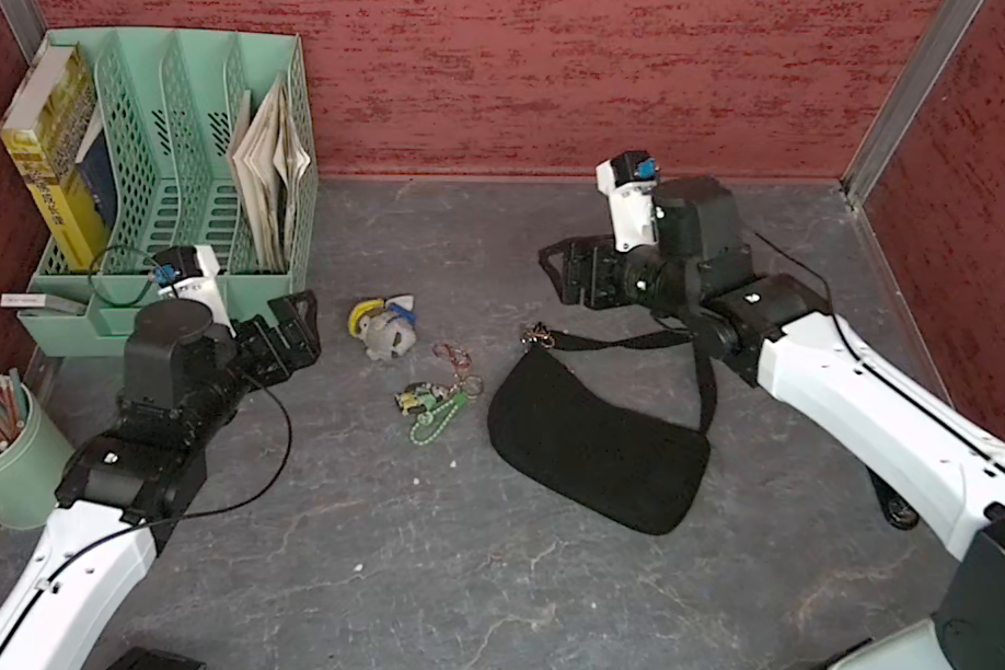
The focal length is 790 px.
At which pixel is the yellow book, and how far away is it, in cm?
(46, 123), 93.3 cm
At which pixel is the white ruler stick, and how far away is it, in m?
(8, 300), 0.869 m
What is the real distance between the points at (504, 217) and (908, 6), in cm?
60.3
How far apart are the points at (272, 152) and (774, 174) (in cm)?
80.1
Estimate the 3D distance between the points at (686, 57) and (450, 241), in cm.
41.9
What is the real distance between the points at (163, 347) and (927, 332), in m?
1.029
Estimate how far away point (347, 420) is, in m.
0.975
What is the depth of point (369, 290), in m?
1.104
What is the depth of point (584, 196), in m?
1.224
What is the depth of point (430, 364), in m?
1.031
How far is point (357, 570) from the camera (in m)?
0.862
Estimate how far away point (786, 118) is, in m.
1.179
